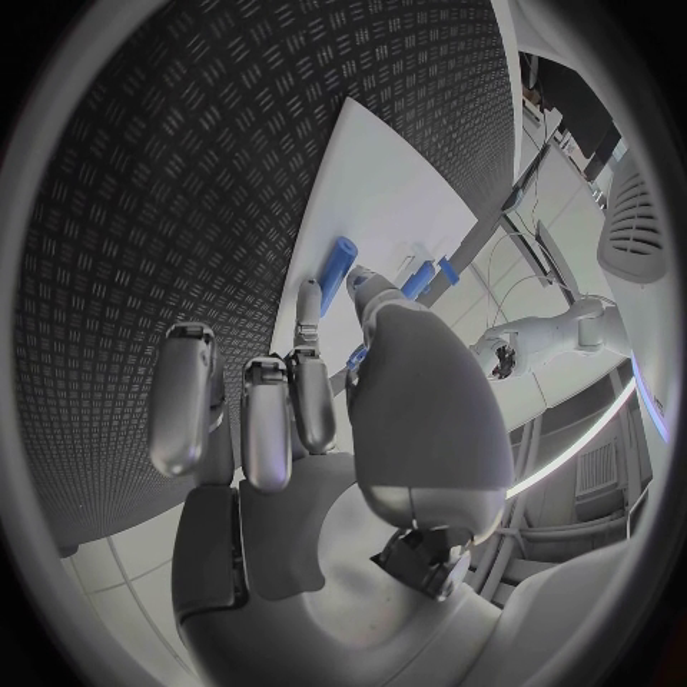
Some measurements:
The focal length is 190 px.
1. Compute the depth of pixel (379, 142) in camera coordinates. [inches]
3.0 in
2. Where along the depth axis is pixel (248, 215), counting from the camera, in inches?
2.8 in
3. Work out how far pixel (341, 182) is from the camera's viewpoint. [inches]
3.3 in
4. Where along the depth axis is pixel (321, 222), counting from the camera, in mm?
96 mm
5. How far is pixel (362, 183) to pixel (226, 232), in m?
0.072 m
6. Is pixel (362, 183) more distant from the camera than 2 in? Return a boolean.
True
